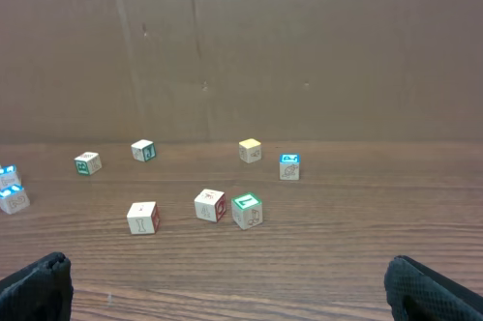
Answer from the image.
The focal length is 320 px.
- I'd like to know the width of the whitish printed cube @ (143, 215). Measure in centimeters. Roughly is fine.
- 4 cm
